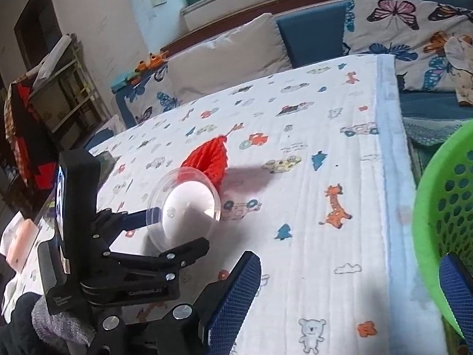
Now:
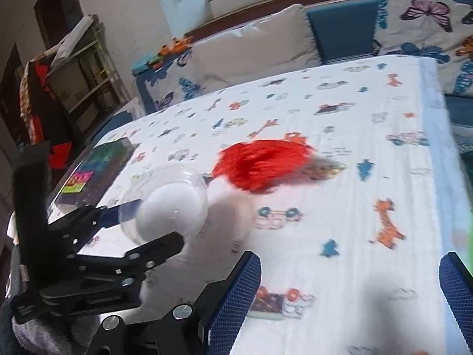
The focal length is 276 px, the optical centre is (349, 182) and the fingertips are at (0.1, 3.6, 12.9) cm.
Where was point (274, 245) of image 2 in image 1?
[236, 233]
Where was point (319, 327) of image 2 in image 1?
[273, 303]
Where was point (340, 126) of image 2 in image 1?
[299, 124]
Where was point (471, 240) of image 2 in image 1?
[414, 216]
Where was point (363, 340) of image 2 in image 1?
[312, 313]
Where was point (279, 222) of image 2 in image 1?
[240, 213]
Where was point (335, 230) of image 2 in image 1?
[289, 216]
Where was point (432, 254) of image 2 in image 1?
[376, 231]
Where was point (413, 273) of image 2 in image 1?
[359, 248]
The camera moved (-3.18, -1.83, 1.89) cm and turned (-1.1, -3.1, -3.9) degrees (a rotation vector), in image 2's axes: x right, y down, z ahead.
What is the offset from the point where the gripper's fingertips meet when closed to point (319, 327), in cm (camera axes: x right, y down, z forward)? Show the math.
Same point in image 1: (273, 303)
Lens distortion: too large to triangulate
Estimated depth ≈ 17.6 cm
Right of the camera ≈ -2.2 cm
Down from the camera ≈ 10.2 cm
From the fingertips = (right, down, depth) − fingertips = (-2.2, 10.2, 17.6) − (0.1, 3.6, 12.9) = (-2.3, 6.6, 4.7) cm
Between the fingers? no
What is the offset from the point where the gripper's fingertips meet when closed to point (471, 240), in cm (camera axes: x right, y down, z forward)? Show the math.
Same point in image 1: (414, 216)
Lens distortion: too large to triangulate
Estimated depth ≈ 19.1 cm
Right of the camera ≈ 9.2 cm
Down from the camera ≈ 4.4 cm
From the fingertips = (right, down, depth) − fingertips = (9.2, 4.4, 19.1) − (0.1, 3.6, 12.9) = (9.1, 0.8, 6.2) cm
Between the fingers? no
